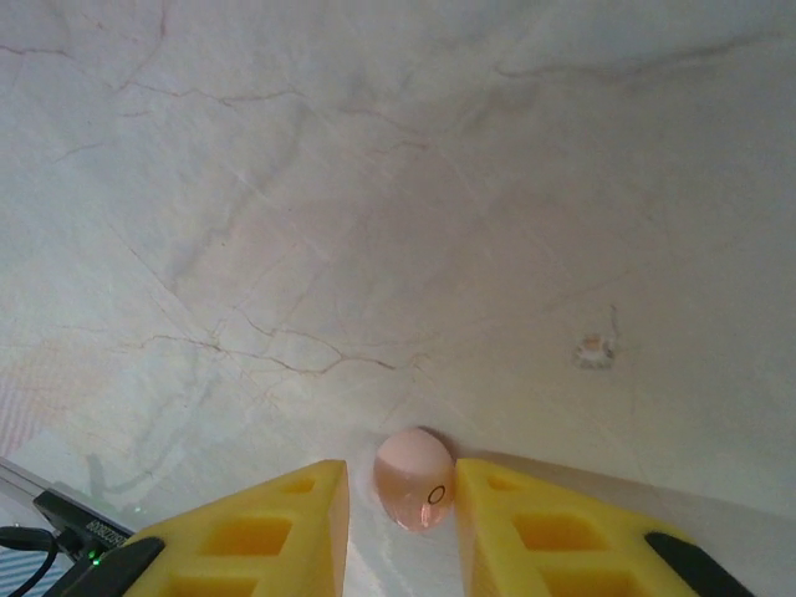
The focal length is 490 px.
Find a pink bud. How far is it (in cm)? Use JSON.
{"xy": [418, 480], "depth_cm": 9.2}
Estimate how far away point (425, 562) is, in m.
0.127
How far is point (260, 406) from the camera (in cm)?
12.5
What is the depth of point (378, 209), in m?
0.075
